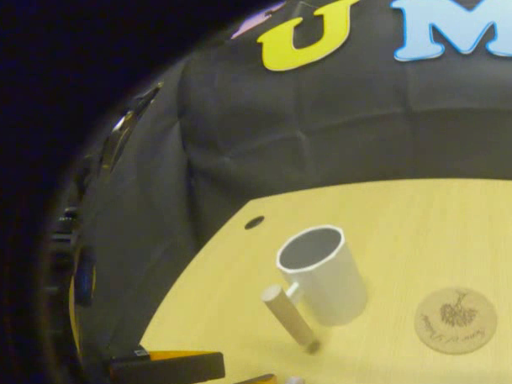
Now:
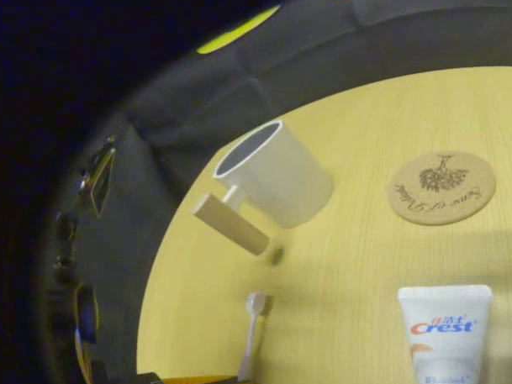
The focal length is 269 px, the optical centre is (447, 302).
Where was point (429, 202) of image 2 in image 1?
[446, 334]
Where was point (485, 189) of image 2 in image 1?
[488, 329]
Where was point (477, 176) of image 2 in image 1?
[484, 316]
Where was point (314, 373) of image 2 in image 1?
out of view
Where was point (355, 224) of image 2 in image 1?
[385, 340]
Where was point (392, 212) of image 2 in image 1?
[416, 337]
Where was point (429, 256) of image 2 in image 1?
[441, 379]
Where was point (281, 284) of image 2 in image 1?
[314, 373]
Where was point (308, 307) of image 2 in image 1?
out of view
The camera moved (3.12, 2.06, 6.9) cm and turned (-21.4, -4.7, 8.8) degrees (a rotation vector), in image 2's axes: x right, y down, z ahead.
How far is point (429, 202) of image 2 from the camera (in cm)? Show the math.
Match in image 1: (446, 334)
Lens distortion: too large to triangulate
Estimated depth ≈ 18.4 cm
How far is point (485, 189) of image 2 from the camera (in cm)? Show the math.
Match in image 1: (488, 329)
Lens distortion: too large to triangulate
Estimated depth ≈ 18.1 cm
